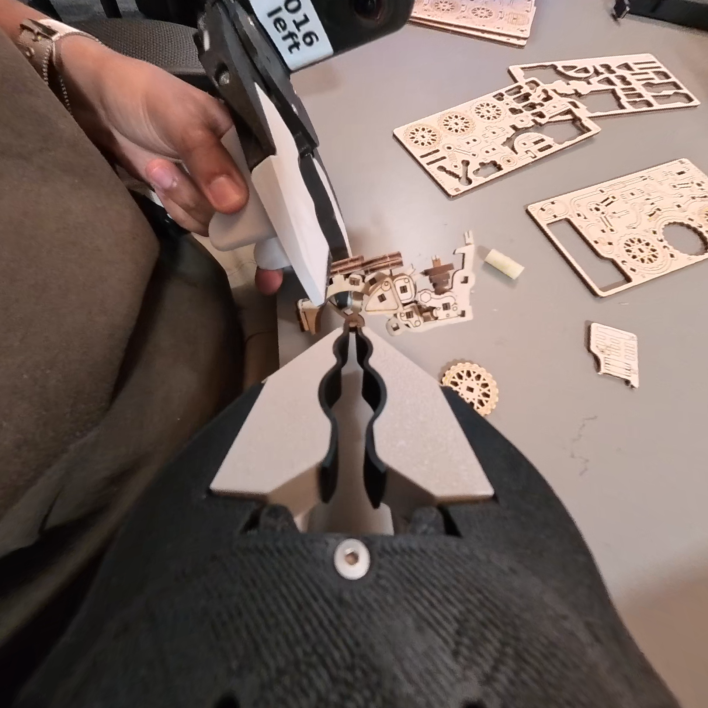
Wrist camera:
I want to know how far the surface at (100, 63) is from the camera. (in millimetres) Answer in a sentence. Along the camera's viewing axis, the surface at (100, 63) is 156 mm out.
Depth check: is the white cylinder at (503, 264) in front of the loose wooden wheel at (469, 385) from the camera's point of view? no
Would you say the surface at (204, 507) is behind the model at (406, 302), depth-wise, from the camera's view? no
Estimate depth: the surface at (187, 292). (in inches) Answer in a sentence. The range from the camera to the surface at (187, 292) is 8.1 in.
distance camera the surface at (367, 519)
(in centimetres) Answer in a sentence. From the viewpoint of this photo, the surface at (367, 519) is 15.2 cm away.
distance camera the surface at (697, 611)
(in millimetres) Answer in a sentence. The estimated depth of the surface at (697, 611) from the camera is 141 mm.
